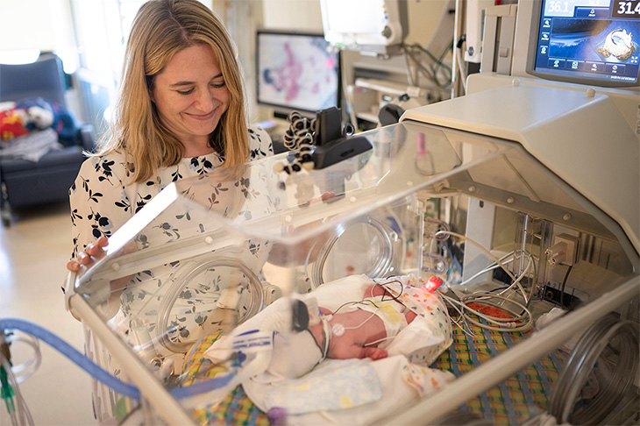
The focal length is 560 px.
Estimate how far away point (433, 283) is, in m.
1.370
